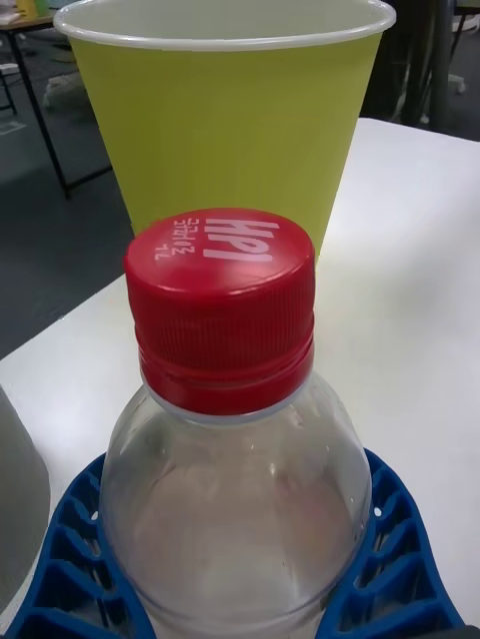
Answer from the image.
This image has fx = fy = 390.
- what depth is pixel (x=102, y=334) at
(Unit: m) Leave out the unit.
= 0.363
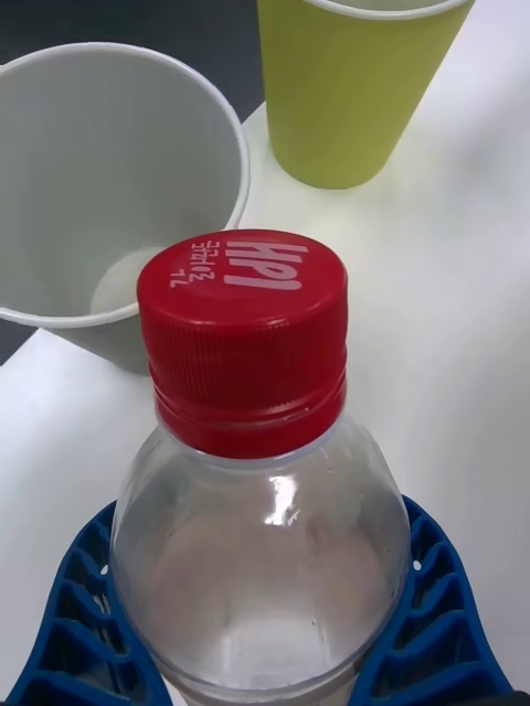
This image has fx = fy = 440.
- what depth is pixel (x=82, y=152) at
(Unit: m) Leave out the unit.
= 0.367
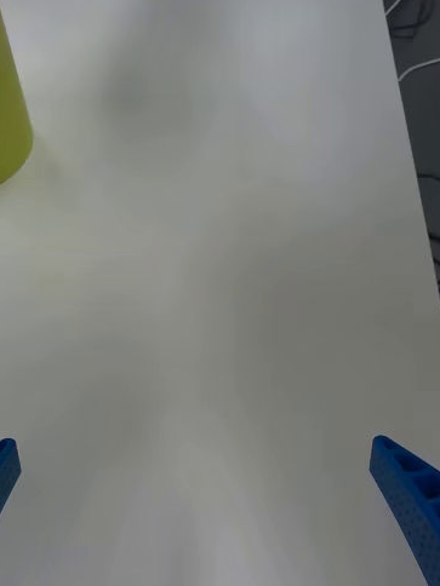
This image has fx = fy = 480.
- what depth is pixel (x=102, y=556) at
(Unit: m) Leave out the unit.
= 0.327
